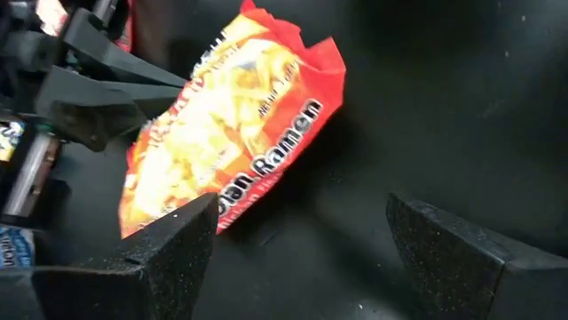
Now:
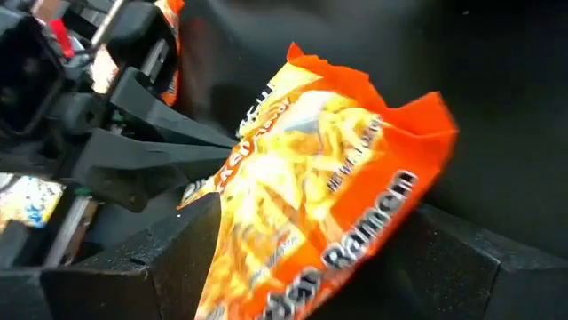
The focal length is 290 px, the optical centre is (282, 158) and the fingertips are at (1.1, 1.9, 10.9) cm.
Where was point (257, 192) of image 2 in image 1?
[205, 118]
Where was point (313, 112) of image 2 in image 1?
[255, 55]
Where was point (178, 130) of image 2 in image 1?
[134, 71]
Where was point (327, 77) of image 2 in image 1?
[270, 26]
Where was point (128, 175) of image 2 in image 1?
[88, 115]
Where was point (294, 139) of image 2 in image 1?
[237, 76]
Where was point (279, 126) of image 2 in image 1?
[226, 66]
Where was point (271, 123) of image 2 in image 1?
[220, 64]
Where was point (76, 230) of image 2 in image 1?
[41, 166]
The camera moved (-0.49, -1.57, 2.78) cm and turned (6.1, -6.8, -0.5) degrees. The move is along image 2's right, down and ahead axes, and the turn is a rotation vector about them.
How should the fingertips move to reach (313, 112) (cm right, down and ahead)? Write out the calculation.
In image 1: (255, 55)
Lens distortion: small
Corrected for the turn = (255, 55) rotated by (-6.1, 6.8, 0.5) degrees = (291, 89)
Shift in y = 89 − 112 = -23 px
Pixels from centre = 89 − 158 = -69 px
Depth = (focal length × move down − pixels from centre × move ahead) / shift = (290 × (-1.57) − (-69) × 2.78) / (-23) = (-455.3 − (-191.82)) / (-23) = -263.48 / (-23) = 11.5 cm
Right of the camera = (x − centre x) × depth / focal length = (313 − 282) × 11.5 / 290 = 1.2 cm
Down from the camera = (y − centre y) × depth / focal length = (112 − 158) × 11.5 / 290 = -1.8 cm
From the fingertips = (right, down, depth) − fingertips = (1.2, -1.8, 11.5) − (1.1, 1.9, 10.9) = (0.1, -3.7, 0.6) cm
Between the fingers? no
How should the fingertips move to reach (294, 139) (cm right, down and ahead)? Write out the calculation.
In image 1: (237, 76)
Lens distortion: small
Corrected for the turn = (237, 76) rotated by (-6.1, 6.8, 0.5) degrees = (273, 109)
Shift in y = 109 − 139 = -30 px
Pixels from centre = 109 − 158 = -49 px
Depth = (focal length × move down − pixels from centre × move ahead) / shift = (290 × (-1.57) − (-49) × 2.78) / (-30) = (-455.3 − (-136.22)) / (-30) = -319.08 / (-30) = 10.6 cm
Right of the camera = (x − centre x) × depth / focal length = (294 − 282) × 10.6 / 290 = 0.4 cm
Down from the camera = (y − centre y) × depth / focal length = (139 − 158) × 10.6 / 290 = -0.7 cm
From the fingertips = (right, down, depth) − fingertips = (0.4, -0.7, 10.6) − (1.1, 1.9, 10.9) = (-0.7, -2.6, -0.3) cm
Between the fingers? no
